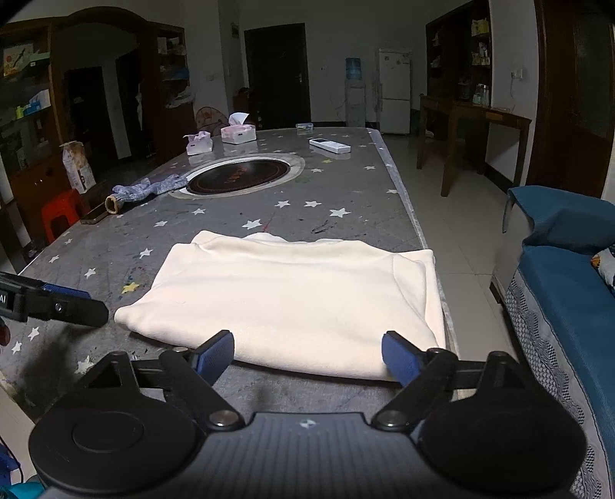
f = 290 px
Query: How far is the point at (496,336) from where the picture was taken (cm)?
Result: 95.9 cm
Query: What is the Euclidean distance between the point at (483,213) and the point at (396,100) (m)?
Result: 2.937 m
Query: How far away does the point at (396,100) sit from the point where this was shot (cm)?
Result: 379.2 cm
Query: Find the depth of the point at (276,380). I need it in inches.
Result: 7.7 in
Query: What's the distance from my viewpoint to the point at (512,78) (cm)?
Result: 161.2 cm
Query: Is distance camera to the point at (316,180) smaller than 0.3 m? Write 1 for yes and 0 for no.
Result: 0
